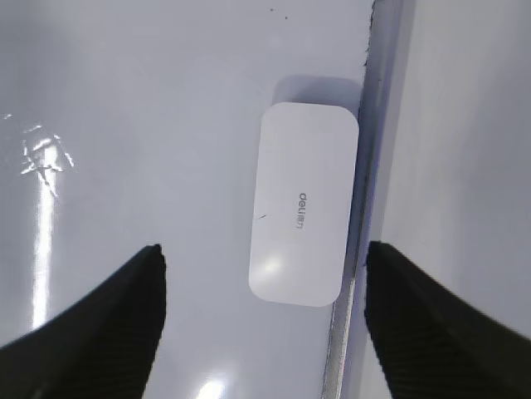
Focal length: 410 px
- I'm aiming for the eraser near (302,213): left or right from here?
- Right
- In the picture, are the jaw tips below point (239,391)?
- No
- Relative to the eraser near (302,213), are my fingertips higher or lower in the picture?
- Lower
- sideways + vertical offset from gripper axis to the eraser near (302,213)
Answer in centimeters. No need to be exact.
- Right by 3 centimetres / down by 5 centimetres
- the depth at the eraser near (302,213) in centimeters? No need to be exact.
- Around 26 centimetres
